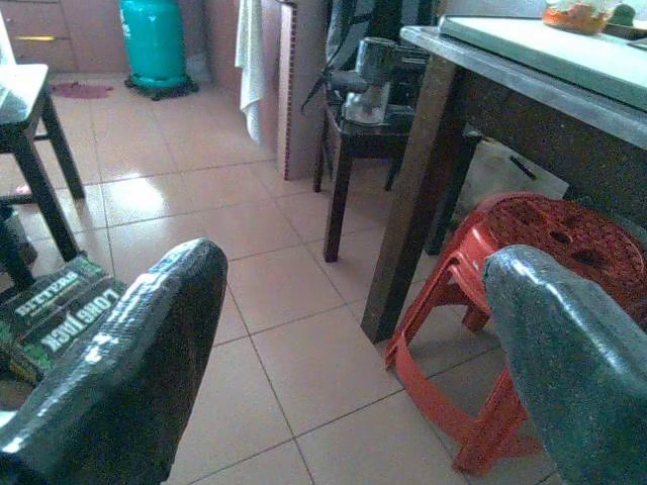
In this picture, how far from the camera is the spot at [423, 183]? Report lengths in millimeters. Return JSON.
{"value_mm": 677}
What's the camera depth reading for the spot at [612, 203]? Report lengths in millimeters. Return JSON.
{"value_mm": 434}
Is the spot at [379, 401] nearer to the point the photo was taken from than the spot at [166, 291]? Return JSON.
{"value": false}
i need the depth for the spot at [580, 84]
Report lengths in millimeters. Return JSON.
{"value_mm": 451}
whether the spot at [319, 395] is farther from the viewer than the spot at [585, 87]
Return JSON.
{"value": true}
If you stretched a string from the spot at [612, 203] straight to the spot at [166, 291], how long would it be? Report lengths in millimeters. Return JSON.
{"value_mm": 494}
